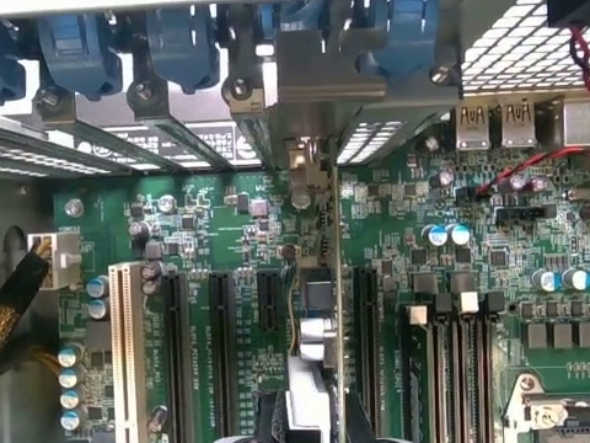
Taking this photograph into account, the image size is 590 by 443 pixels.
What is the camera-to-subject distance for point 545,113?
19.5 cm

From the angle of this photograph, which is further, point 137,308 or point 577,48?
point 137,308

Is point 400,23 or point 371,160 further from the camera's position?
point 371,160

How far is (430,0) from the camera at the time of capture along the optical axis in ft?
0.28

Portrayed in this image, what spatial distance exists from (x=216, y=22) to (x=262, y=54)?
0.037 ft

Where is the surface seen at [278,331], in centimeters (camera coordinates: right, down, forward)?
(-0.7, 4.8, 21.1)

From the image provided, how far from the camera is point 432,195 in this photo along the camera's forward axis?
0.692 ft

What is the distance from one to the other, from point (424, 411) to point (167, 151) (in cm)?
15.2

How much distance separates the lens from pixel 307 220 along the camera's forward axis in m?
0.21

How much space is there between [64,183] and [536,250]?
8.19 inches

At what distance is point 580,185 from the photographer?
0.21m

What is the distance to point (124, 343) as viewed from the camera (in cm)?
19.9

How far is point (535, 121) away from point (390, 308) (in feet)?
0.32

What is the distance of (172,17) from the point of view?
8.5cm

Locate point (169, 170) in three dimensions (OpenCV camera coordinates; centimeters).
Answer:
(-5.4, -2.2, 20.4)

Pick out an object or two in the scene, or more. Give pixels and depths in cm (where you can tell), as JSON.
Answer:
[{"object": "blue clips", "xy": [180, 42], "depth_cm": 8.6}, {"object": "motherboard", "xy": [470, 231], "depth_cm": 21.1}, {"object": "gpu", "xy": [316, 316]}]

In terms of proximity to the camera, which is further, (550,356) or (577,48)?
(550,356)

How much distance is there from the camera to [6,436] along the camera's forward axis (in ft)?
0.59
